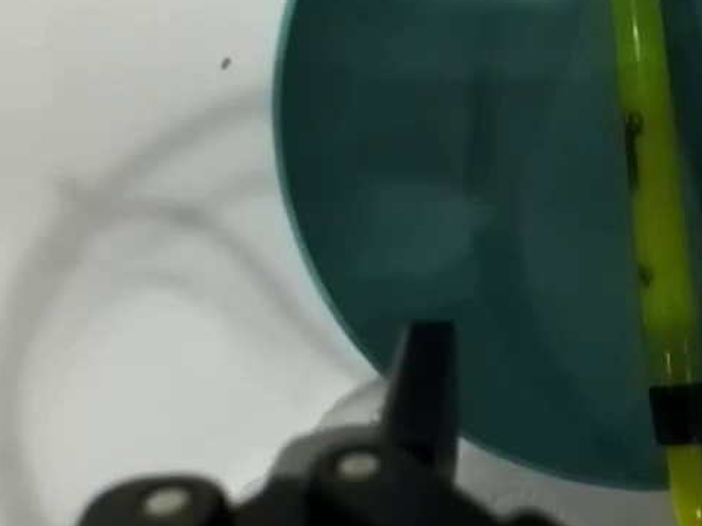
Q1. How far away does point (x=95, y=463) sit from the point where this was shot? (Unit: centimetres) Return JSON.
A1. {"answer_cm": 32.9}

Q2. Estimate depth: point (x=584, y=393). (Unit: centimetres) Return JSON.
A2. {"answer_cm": 28.4}

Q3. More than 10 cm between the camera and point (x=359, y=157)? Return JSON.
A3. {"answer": true}

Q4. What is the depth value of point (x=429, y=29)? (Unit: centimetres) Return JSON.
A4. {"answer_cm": 25.9}

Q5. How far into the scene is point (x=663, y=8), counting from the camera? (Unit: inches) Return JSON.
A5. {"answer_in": 10.6}

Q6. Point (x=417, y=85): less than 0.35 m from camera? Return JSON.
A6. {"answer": true}

